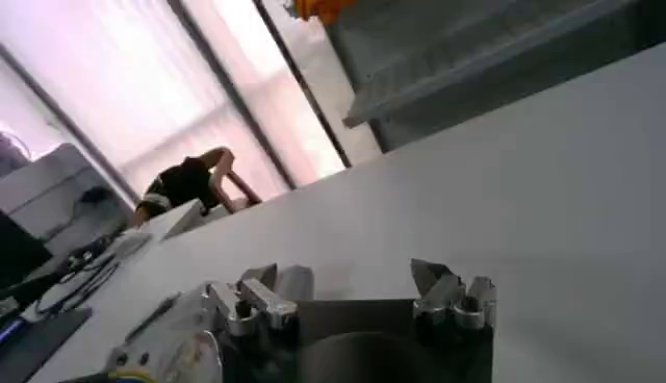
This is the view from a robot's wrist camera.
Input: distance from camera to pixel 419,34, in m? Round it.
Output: 1.28
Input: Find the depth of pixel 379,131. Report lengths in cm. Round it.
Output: 150
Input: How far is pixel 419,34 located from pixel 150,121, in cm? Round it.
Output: 172
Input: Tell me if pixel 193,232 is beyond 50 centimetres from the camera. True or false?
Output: true
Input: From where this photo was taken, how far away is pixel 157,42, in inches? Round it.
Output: 72
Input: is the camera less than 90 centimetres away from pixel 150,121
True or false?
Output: false
